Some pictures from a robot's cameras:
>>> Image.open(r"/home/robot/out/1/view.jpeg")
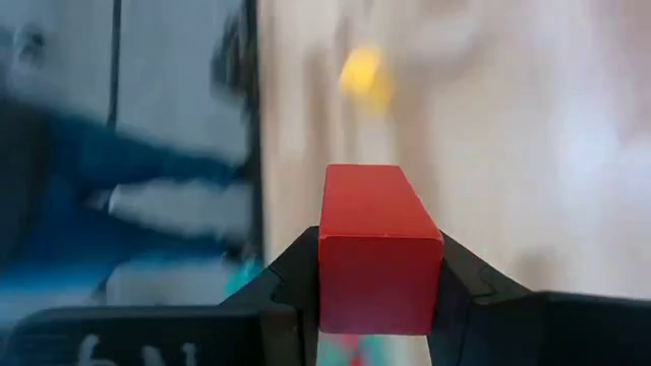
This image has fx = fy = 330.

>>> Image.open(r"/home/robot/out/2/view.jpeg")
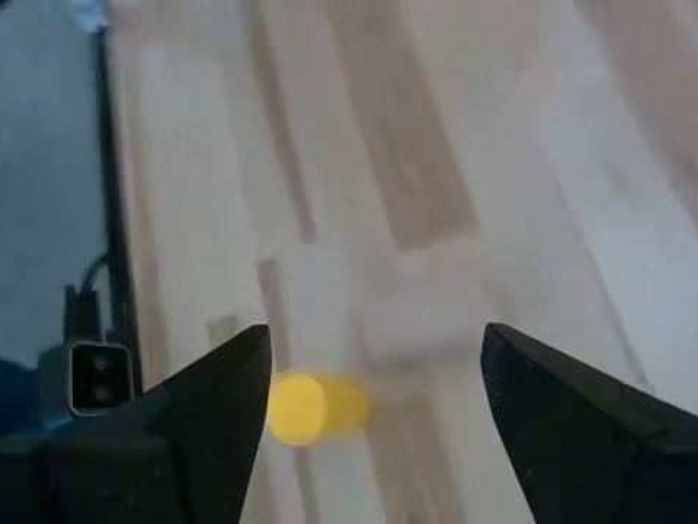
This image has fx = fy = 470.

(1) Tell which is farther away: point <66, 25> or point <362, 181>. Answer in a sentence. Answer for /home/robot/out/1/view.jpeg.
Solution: I'd go with point <66, 25>.
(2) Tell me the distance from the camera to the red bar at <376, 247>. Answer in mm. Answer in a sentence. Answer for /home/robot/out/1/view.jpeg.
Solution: That's 76 millimetres.
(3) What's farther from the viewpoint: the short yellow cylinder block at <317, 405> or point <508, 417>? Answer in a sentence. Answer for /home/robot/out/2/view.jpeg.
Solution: The short yellow cylinder block at <317, 405> is the farther one.
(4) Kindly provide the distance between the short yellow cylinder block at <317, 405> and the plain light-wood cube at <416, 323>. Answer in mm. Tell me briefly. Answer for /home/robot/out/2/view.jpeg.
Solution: Somewhere around 77 millimetres.
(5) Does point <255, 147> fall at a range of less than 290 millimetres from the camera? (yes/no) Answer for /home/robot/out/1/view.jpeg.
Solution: No.
